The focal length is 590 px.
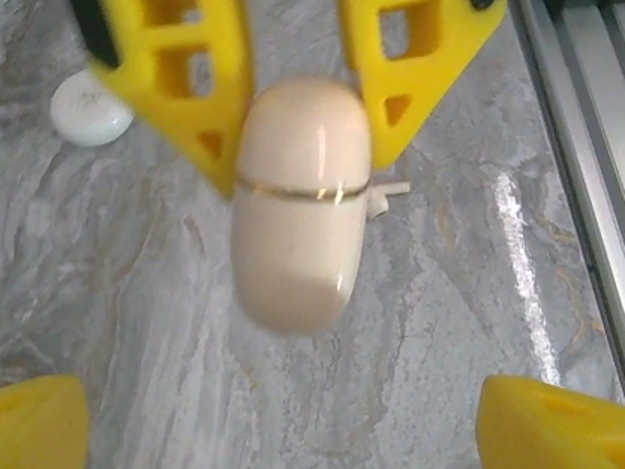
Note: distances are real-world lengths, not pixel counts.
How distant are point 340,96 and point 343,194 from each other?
1.7 centimetres

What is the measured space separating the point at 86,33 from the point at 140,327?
22.7 centimetres

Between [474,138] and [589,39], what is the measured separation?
0.10 m

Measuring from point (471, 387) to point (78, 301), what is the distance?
0.20 meters

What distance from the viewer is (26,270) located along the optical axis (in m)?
0.31

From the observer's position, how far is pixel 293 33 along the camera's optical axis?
360 mm

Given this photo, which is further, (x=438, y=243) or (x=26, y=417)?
(x=438, y=243)

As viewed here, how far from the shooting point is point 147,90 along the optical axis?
9.8 centimetres

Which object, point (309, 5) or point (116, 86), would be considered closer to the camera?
point (116, 86)

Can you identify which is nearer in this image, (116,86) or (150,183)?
(116,86)

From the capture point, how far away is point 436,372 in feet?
0.94

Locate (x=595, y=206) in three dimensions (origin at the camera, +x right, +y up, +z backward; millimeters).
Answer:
(146, 15, -312)

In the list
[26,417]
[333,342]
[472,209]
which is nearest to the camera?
[26,417]

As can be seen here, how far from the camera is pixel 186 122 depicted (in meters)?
0.10

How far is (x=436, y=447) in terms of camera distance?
0.901ft

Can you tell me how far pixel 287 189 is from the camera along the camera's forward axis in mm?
87

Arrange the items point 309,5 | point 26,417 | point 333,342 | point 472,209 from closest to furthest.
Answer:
point 26,417, point 333,342, point 472,209, point 309,5

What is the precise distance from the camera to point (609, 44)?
34.8cm

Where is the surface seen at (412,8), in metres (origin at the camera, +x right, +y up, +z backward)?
(0.017, 0.039, -0.101)

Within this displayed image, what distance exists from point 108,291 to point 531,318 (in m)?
0.21

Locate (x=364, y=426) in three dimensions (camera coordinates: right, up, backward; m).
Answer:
(0.024, -0.087, -0.279)

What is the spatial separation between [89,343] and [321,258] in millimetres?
243

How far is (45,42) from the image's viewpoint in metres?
0.37
